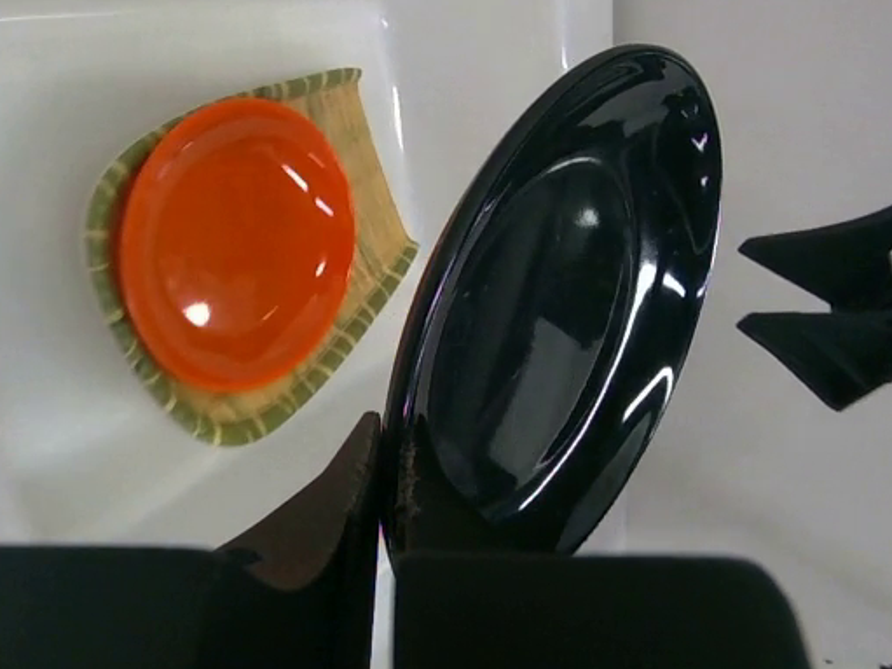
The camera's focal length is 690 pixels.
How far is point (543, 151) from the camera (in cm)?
15.4
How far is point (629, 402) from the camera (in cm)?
22.1
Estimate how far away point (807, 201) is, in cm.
71.9
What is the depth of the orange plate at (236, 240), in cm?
34.5
